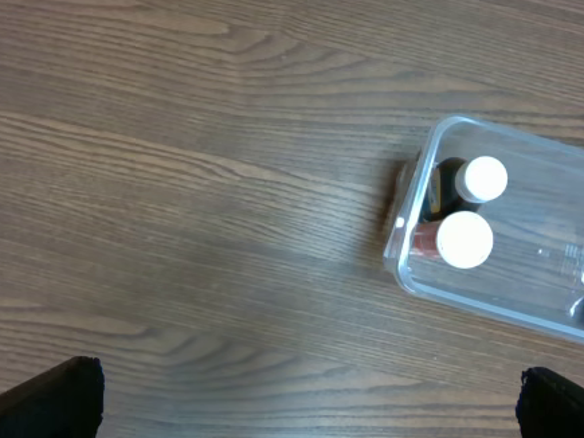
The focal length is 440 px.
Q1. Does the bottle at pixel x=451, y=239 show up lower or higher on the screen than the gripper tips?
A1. In the photo, the bottle at pixel x=451, y=239 appears higher than the gripper tips.

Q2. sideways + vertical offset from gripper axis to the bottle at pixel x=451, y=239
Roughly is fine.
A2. To line the gripper up with the bottle at pixel x=451, y=239 in its own frame, it should move 0.09m to the right and 0.05m down.

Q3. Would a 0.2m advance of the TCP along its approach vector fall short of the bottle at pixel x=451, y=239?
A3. no

